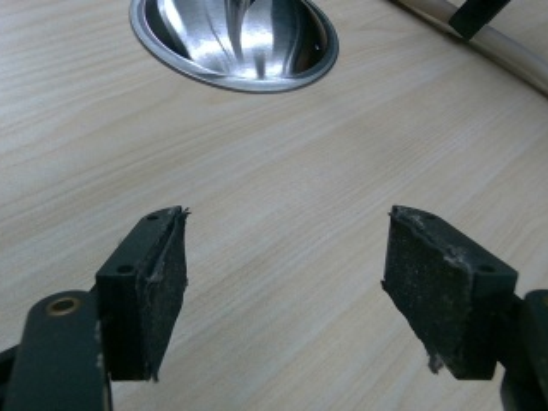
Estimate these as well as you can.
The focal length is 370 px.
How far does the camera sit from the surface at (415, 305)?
89 millimeters
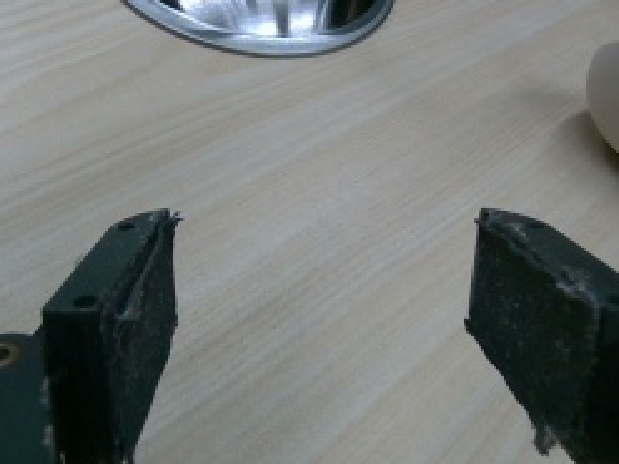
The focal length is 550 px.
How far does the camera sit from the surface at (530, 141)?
243 millimeters
